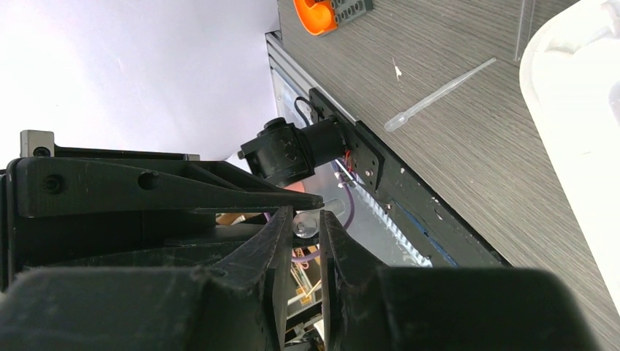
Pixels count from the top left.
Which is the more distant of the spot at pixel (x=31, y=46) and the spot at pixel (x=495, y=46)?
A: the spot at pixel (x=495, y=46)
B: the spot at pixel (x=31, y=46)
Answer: B
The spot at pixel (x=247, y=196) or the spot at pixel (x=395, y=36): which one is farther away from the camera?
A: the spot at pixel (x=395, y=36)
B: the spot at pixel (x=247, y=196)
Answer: A
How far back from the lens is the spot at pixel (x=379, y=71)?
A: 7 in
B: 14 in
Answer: B
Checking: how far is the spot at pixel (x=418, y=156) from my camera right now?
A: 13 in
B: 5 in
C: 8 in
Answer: A
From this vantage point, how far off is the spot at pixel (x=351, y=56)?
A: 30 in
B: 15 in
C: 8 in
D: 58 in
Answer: B
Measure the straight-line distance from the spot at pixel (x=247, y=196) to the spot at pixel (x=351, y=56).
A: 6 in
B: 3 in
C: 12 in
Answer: C
